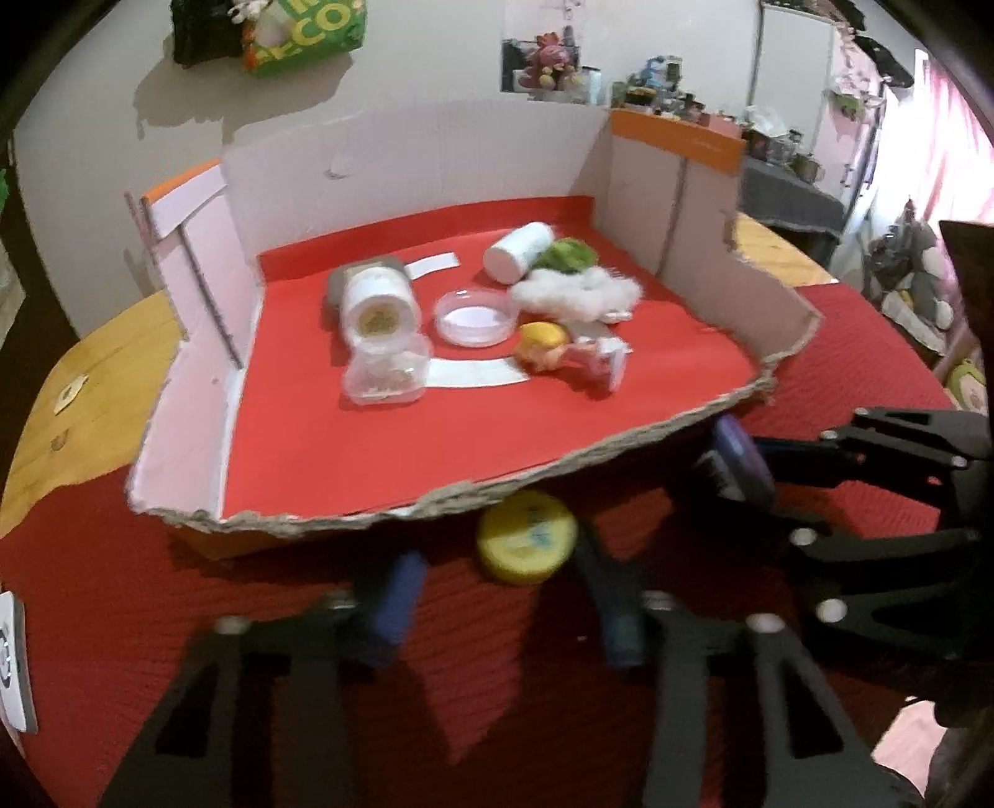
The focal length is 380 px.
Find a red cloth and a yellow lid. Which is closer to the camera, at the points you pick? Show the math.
Red cloth: at (502, 705), depth ≈ 9.0 cm
Yellow lid: at (526, 537), depth ≈ 11.3 cm
Depths: 9.0 < 11.3
Answer: red cloth
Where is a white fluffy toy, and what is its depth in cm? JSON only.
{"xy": [588, 296], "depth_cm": 17.4}
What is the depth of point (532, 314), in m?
0.191
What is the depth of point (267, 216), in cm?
18.4
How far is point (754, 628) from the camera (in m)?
0.064
